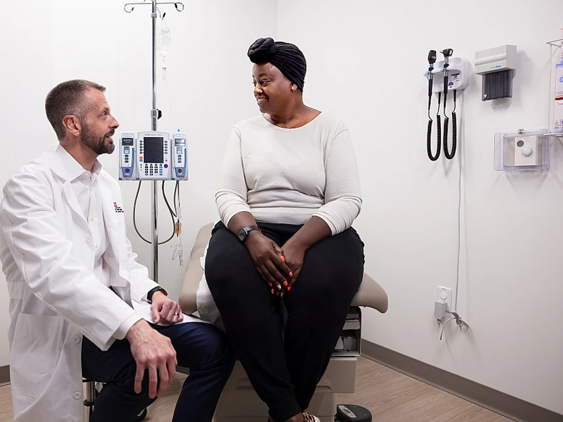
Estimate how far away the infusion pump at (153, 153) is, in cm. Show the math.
Edge pixels: (119, 154), (187, 154)
True size ~ 31.7 cm
Size in pixels = 187 - 119 = 68 px
Focal length ~ 490 px
Depth = focal length * true size / size in pixels = 490 * 31.7 / 68 = 228.4 cm
